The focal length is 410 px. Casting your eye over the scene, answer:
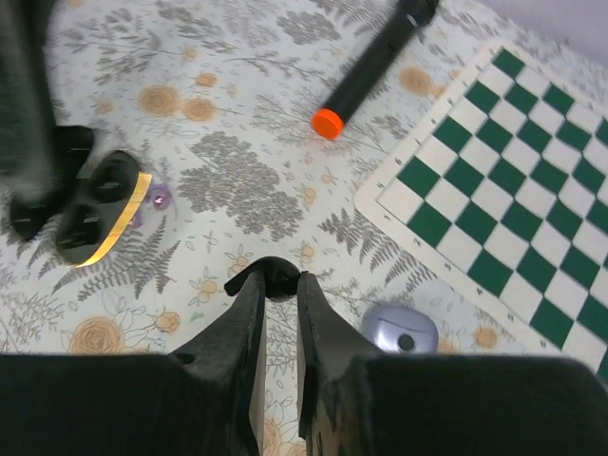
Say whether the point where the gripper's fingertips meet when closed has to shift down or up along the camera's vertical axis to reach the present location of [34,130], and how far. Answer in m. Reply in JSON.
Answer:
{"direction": "up", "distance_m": 0.055}

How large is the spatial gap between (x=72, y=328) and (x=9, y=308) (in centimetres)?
5.3

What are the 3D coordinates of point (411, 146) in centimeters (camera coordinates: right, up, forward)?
(11.5, 8.7, 44.7)

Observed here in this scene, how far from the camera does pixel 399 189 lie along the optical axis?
0.42 meters

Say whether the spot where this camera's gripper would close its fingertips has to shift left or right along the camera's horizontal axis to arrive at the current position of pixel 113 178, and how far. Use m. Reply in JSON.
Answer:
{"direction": "left", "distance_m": 0.070}

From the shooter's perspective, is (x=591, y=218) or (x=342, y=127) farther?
(x=591, y=218)

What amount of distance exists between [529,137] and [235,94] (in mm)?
338

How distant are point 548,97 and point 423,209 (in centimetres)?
24.7

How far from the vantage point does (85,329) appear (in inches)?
12.56

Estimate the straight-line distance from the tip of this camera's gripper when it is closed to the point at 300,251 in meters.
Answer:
0.23

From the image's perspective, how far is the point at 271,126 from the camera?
42.3cm

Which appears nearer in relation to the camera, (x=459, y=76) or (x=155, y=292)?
(x=155, y=292)

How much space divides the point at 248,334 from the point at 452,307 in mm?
340

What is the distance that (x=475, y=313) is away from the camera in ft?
1.29

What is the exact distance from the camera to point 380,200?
0.41 meters

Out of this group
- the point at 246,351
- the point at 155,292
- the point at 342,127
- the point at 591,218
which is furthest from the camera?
the point at 591,218

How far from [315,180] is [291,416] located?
0.708ft

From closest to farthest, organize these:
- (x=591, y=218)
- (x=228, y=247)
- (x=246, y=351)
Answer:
1. (x=246, y=351)
2. (x=228, y=247)
3. (x=591, y=218)

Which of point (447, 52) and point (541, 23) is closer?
point (447, 52)

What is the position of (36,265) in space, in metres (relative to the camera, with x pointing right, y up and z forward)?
(-0.223, -0.031, 0.329)

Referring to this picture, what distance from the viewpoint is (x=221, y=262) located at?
1.185ft

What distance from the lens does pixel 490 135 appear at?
474 millimetres

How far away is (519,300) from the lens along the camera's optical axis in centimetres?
40.4

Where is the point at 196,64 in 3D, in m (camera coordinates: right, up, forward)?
(-0.115, 0.175, 0.433)

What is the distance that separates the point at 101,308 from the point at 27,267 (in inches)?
2.81

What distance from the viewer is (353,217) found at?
40.3 centimetres

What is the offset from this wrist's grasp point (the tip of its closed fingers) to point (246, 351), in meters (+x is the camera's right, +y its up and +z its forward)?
(-0.003, -0.004, -0.069)
